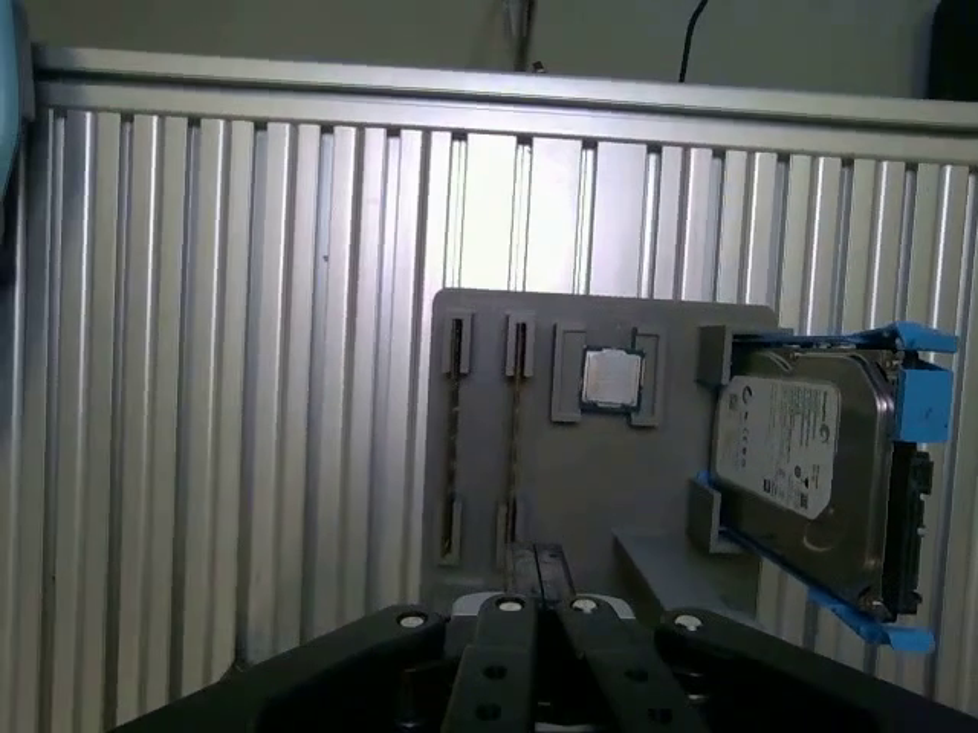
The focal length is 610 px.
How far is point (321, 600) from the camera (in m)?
0.372
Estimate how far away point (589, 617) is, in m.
0.106
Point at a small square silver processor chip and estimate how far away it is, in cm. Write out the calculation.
Position in the image: (613, 370)
Edges: (609, 409), (614, 348)
Size in pixels = √((614 - 609)² + (409 - 348)²) = 61 px
Physical size ≈ 3.5 cm
Distance from the camera = focal length × physical size / size in pixels = 610 × 3.5 / 61 = 35.0 cm
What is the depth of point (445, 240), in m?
0.364
